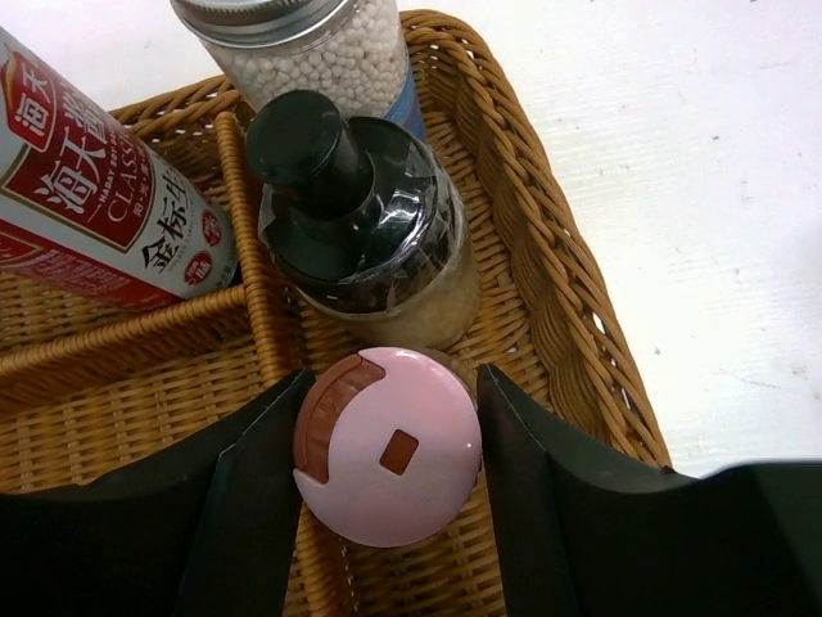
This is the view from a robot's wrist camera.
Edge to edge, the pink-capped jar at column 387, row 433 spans 4 centimetres.
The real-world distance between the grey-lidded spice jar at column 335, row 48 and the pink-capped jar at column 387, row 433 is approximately 10 centimetres.
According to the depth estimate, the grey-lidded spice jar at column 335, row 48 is 14 centimetres from the camera.
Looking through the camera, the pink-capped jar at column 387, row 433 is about 12 centimetres away.
